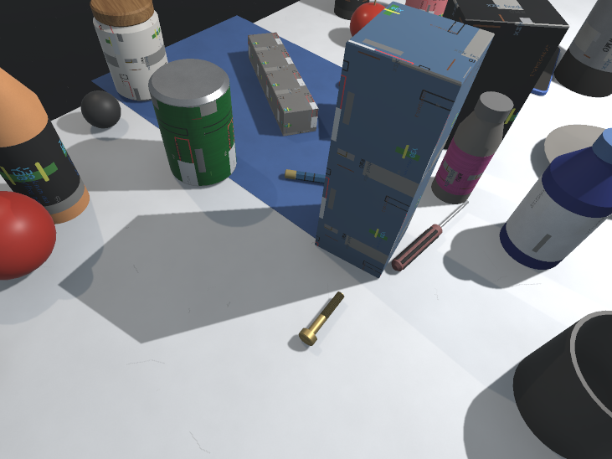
Input: Can you tell how far the ball at column 100, row 109 is from the camera? Measure in cm. Reply in plain English.
Output: Looks like 45.2 cm.
Input: is the camera less than 60 cm away from the surface at column 279, row 230
Reply YES or NO.
Output: YES.
Input: The jar at column 129, row 38: how much farther than the surface at column 566, row 344? Measure in cm. Reply in plain English.
Output: Depth difference is 17.6 cm.
Input: Can you estimate how far the jar at column 129, row 38 is from the ball at column 100, row 109? Measure in cm. Reply in plain English.
Output: Just about 8.5 cm.
Input: depth from camera for the bottle at column 19, row 136
Measure in cm. Reply in plain English.
Output: I'd say 31.5 cm.
